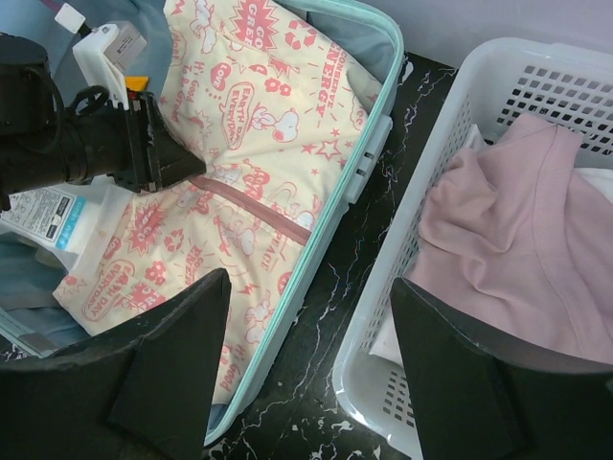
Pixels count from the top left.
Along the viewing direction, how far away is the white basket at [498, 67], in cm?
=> 32.8 cm
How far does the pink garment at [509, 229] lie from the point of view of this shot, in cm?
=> 34.0 cm
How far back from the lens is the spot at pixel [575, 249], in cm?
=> 32.2 cm
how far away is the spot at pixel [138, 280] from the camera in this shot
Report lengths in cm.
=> 41.9 cm
